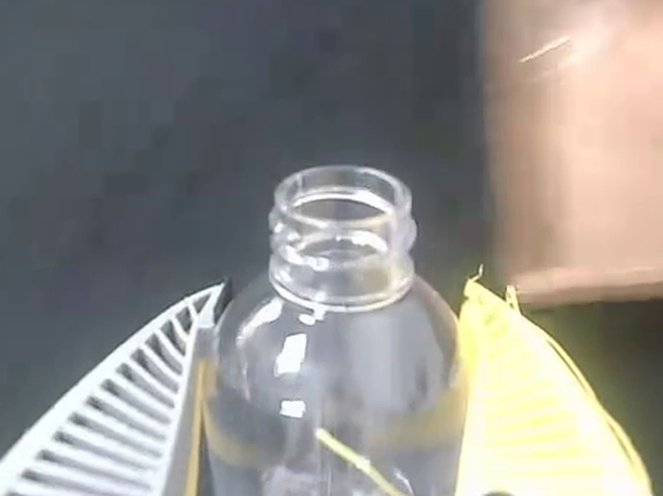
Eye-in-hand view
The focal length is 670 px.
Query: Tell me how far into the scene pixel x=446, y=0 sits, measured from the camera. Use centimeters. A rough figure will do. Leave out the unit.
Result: 34
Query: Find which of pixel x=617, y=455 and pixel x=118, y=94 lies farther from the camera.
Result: pixel x=118, y=94
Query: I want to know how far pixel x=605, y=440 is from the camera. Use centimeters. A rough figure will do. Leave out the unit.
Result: 9
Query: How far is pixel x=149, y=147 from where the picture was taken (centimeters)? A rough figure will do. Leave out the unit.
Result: 37
